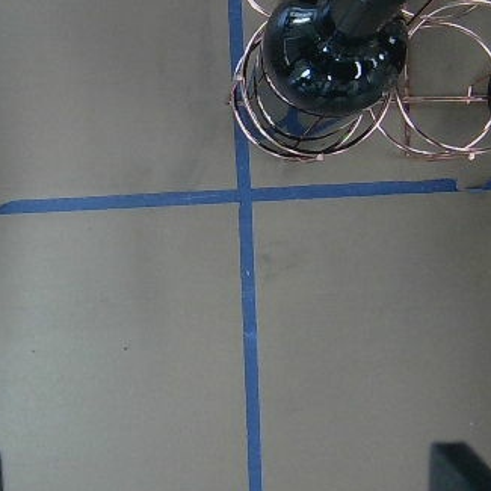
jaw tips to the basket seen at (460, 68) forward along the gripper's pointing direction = 35.6cm.
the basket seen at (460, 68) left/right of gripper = Right.
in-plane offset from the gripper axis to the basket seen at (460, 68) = 20.4cm right / 12.5cm up.
